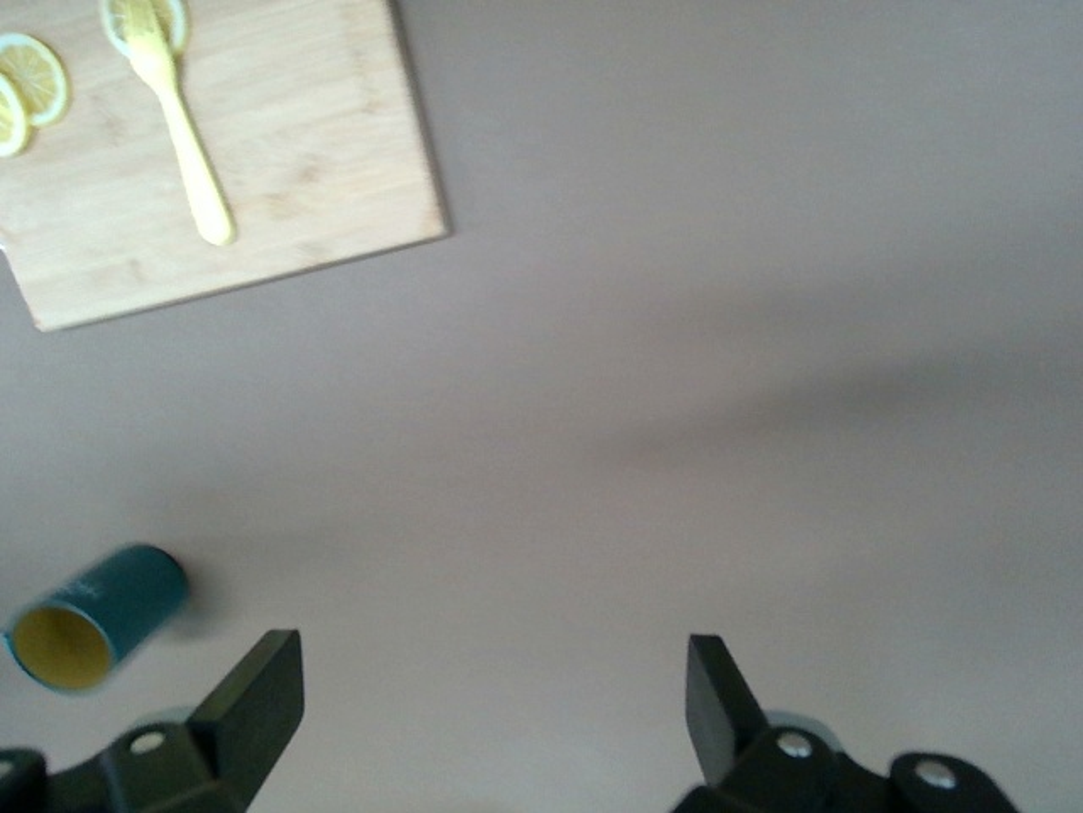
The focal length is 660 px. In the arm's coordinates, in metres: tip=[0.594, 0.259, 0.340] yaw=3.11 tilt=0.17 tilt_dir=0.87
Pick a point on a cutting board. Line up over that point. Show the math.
Cutting board: pixel (239, 161)
Going straight down, the gripper lands at: (574, 377)
Error right in the image: about -0.232 m
Error up in the image: about 0.157 m
Image right, in the arm's axes = (cos(yaw), sin(yaw)) = (cos(3.11), sin(3.11)) = (-1.000, 0.032)
Image up, in the arm's axes = (-sin(yaw), cos(yaw)) = (-0.032, -1.000)
Move = error right * image right + error up * image up = -0.232 * (-1.000, 0.032) + 0.157 * (-0.032, -1.000) = (0.227, -0.164) m
New position = tip + move = (0.594, 0.259) + (0.227, -0.164) = (0.821, 0.095) m
Distance to move = sqrt(0.227^2 + (-0.164)^2) = 0.280 m
Lined up before the move (within 0.02 m)? 0.280 >= 0.02, so no
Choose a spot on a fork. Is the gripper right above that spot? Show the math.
Fork: pixel (183, 127)
Going straight down, the gripper lands at: (574, 377)
Error right in the image: about -0.266 m
Error up in the image: about 0.179 m
Image right, in the arm's axes = (cos(yaw), sin(yaw)) = (cos(3.11), sin(3.11)) = (-1.000, 0.032)
Image up, in the arm's axes = (-sin(yaw), cos(yaw)) = (-0.032, -1.000)
Move = error right * image right + error up * image up = -0.266 * (-1.000, 0.032) + 0.179 * (-0.032, -1.000) = (0.260, -0.188) m
New position = tip + move = (0.594, 0.259) + (0.260, -0.188) = (0.854, 0.071) m
Distance to move = sqrt(0.260^2 + (-0.188)^2) = 0.321 m
Lined up (within 0.02 m)? 0.321 >= 0.02, so no
